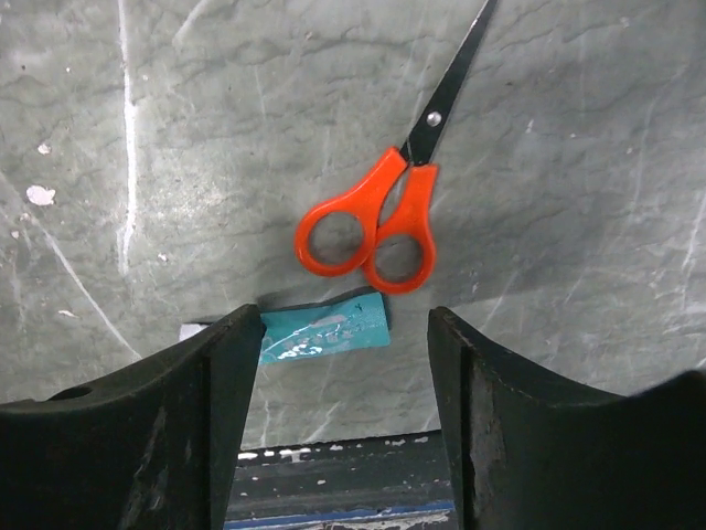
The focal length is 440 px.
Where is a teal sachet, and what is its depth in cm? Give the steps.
Position in the image: (327, 330)
Opposite edges: (263, 338), (385, 318)
Size in the image = √((385 − 263)² + (338 − 318)²) = 124 px
Actual size ≈ 4.5 cm
Depth = focal length × actual size ÷ size in the image = 440 × 4.5 ÷ 124 = 16.0 cm
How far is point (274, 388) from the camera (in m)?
0.178
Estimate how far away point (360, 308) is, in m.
0.152
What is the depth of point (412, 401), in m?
0.186
